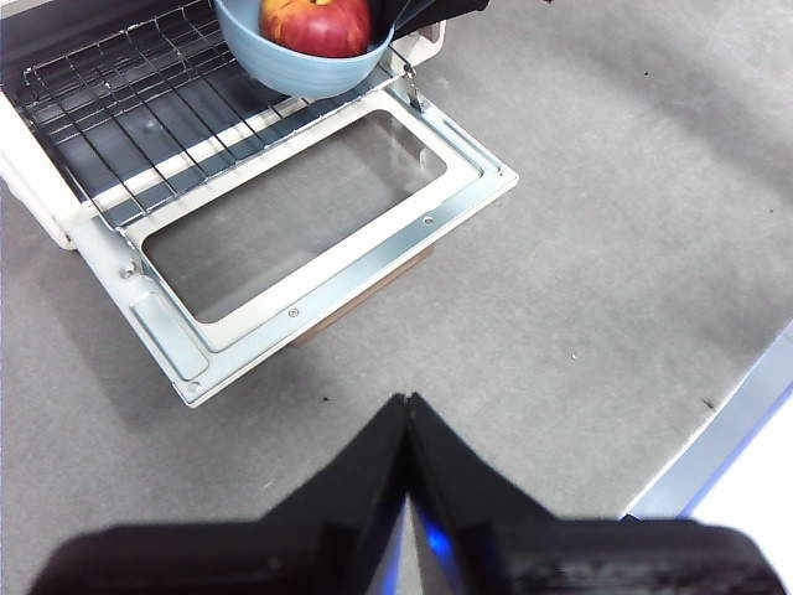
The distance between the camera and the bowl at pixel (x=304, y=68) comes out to 14.2 in.
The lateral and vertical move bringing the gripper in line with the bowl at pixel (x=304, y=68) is 2.6 in left and 3.2 in up.
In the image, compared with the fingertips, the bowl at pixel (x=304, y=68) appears higher.
